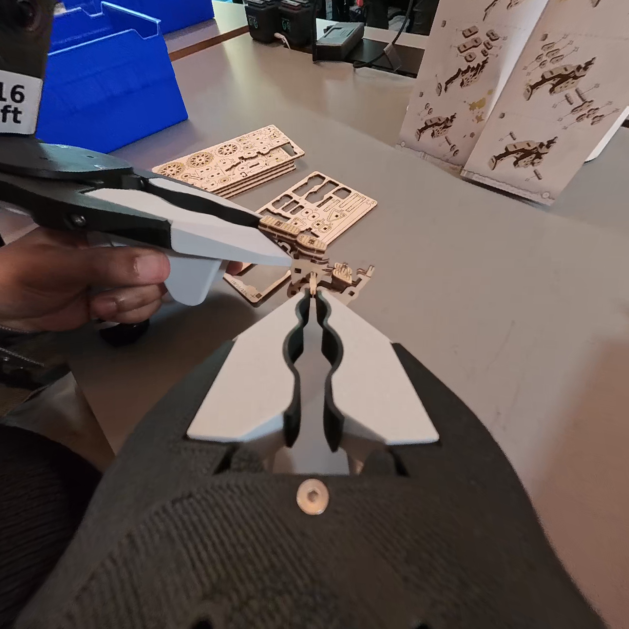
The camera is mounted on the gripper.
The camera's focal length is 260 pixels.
Camera-to-point column 573, row 71 range?
8.1 in

Figure out whether point column 155, row 84 or point column 540, row 354 is nearer the camera.
Point column 540, row 354

What distance is point column 506, row 69 from the camera at?
9.0 in

How far does point column 456, row 220 lie from the point of view of this shot?
9.9 in

Tell me the distance from the viewpoint to point column 15, row 500.
6.7 in

Tell me the distance between point column 59, row 9 and point column 573, row 71.
40.7 in

I want to know how far point column 59, row 9 is from the camera.
24.1 in

